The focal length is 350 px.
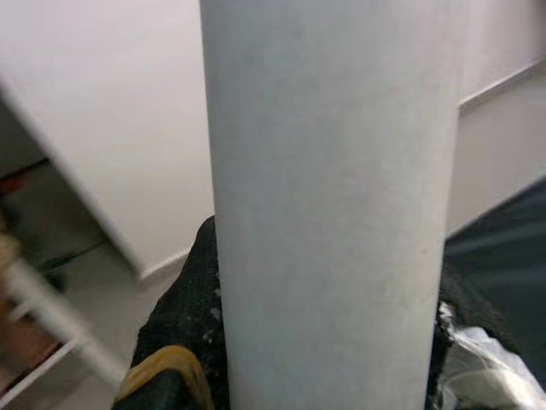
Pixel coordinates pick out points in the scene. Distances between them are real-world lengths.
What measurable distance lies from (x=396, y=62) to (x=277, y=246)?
0.03 meters

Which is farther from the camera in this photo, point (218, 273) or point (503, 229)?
point (503, 229)

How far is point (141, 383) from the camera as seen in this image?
55 millimetres

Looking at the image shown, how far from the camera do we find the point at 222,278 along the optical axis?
5.8cm

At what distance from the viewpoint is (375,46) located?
4.5 centimetres

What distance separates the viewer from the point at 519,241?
23.9cm

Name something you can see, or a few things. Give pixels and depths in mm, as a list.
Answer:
- leg (333, 205): 51 mm

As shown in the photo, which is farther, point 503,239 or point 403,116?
point 503,239

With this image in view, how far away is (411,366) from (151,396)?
0.04 m

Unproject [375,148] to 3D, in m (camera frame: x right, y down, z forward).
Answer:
(0.015, -0.007, 0.049)

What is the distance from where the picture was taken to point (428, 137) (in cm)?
5.1

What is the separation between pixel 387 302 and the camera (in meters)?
0.05

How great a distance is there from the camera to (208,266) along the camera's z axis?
0.07 meters

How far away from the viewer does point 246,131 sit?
5.3cm

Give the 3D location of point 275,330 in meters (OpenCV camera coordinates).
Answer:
(0.000, 0.020, 0.053)
